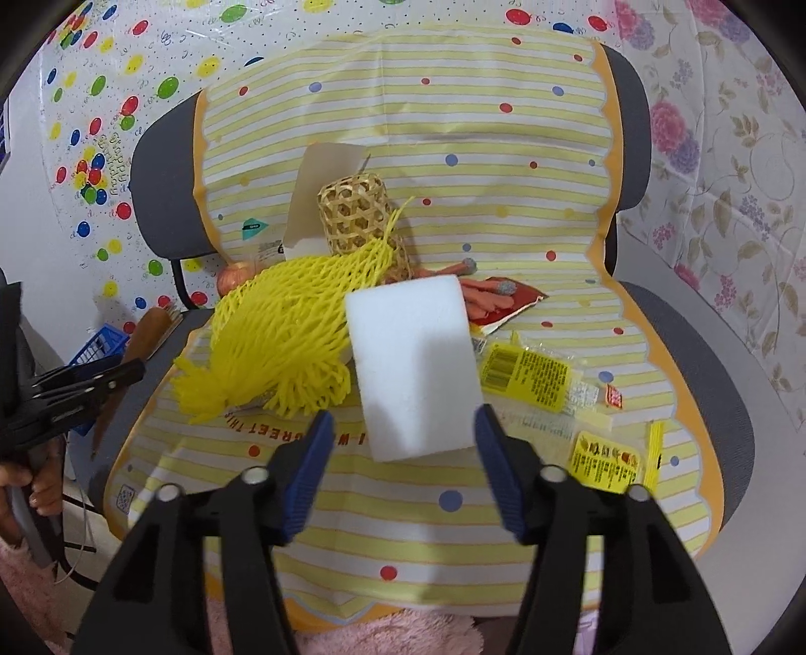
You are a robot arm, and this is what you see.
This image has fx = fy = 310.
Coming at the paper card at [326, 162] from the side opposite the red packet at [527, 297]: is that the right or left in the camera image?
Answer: left
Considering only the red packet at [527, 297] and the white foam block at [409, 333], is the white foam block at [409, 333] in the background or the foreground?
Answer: the foreground
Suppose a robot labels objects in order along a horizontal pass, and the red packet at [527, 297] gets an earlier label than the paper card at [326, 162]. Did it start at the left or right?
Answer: right
